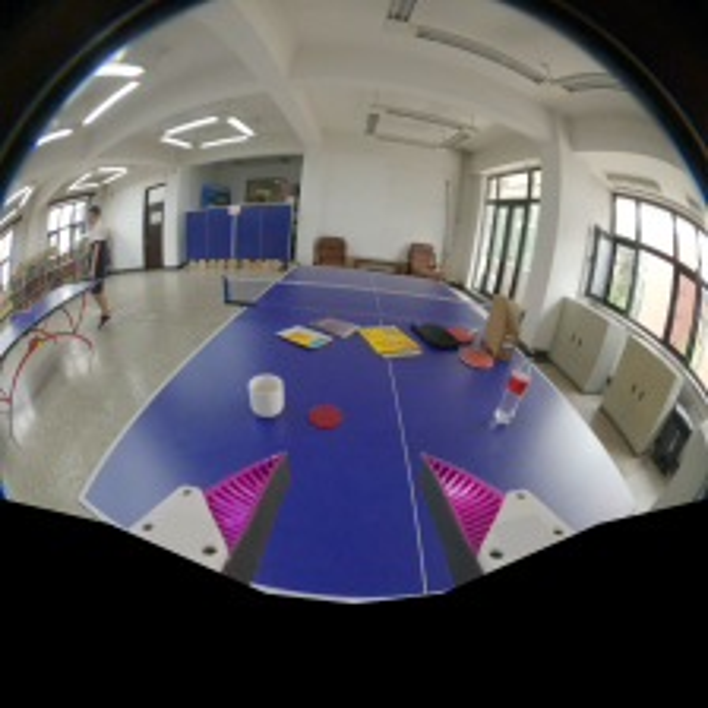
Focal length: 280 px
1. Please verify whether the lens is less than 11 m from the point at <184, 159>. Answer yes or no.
Yes.
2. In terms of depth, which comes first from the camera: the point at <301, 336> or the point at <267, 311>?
The point at <301, 336>.
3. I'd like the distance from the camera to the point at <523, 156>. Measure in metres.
3.10 m.
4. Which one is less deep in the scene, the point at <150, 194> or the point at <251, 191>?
The point at <150, 194>.
